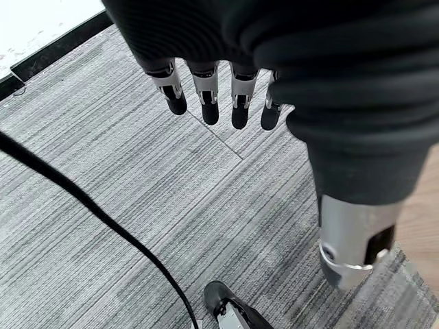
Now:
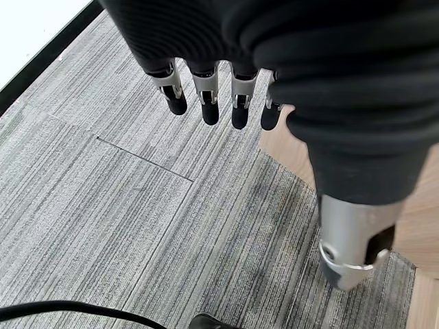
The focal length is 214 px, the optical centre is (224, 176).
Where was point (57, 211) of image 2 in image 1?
[113, 146]
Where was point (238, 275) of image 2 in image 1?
[262, 259]
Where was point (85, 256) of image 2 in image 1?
[127, 194]
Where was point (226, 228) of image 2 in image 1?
[263, 212]
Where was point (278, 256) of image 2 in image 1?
[305, 255]
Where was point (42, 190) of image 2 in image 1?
[104, 123]
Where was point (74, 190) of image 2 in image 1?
[132, 132]
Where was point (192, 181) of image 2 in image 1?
[242, 159]
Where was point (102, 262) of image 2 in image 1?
[141, 205]
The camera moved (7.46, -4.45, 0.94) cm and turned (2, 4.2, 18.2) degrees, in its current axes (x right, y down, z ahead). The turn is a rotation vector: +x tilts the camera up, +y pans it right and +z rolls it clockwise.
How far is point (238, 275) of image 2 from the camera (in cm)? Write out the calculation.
Match in image 1: (262, 259)
Lens distortion: small
With the camera's turn undone = (262, 259) rotated by (-2, -4.2, -18.2) degrees = (272, 253)
Parallax in x = 272 - 238 = 34 px
Pixels from centre = 272 - 224 = 48 px
Depth = (focal length * move right - pixels from centre * move ahead) / parallax = (214 * 7.46 - 48 * 0.94) / 34 = (1596.44 - 45.12) / 34 = 1551.32 / 34 = 45.6 cm
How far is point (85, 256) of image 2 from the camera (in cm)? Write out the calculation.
Match in image 1: (127, 194)
Lens distortion: small
With the camera's turn undone = (127, 194) rotated by (-2, -4.2, -18.2) degrees = (119, 235)
Parallax in x = 119 - 85 = 34 px
Pixels from centre = 119 - 224 = -105 px
Depth = (focal length * move right - pixels from centre * move ahead) / parallax = (214 * 7.46 - (-105) * 0.94) / 34 = (1596.44 - (-98.7)) / 34 = 1695.14 / 34 = 49.9 cm
